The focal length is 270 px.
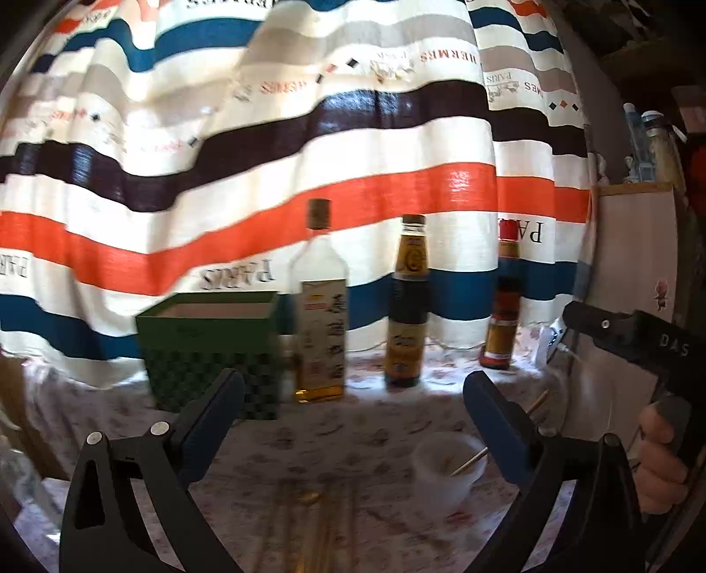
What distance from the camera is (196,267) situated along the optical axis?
13.82 inches

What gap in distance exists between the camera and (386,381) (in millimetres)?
394

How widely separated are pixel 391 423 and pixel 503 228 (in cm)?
35.3

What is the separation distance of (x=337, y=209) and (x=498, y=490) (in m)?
0.484

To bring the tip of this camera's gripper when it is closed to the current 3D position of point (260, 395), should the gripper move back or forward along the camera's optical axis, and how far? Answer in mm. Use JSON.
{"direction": "forward", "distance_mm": 154}

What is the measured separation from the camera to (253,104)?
0.262 metres

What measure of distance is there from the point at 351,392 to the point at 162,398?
26.2cm

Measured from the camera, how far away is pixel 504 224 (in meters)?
0.388

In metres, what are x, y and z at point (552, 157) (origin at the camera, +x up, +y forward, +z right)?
(0.250, 0.344, 0.366)

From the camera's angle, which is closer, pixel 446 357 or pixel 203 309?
pixel 203 309

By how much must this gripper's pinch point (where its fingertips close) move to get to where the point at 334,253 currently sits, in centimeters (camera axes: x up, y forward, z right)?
(8.4, 19.4, -2.0)

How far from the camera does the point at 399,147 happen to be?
333mm

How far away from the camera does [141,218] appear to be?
31.4 centimetres

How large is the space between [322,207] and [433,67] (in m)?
0.264

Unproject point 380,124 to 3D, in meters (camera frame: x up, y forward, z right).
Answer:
(0.233, 0.318, 0.039)

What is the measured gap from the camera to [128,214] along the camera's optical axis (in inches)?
11.67

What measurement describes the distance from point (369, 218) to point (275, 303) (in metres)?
0.163

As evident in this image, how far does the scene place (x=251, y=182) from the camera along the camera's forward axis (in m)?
0.324

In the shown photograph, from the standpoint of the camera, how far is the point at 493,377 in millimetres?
388

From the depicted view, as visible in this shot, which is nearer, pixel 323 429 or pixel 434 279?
pixel 323 429

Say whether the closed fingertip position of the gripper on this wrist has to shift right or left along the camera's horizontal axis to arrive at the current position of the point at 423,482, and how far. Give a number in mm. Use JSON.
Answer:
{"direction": "right", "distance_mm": 89}

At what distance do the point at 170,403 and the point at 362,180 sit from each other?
0.383 metres

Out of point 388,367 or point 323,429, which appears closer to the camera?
point 323,429

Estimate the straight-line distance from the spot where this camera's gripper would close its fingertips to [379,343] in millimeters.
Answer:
285

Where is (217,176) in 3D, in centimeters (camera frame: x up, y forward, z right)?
(14.7, 28.6, -16.7)
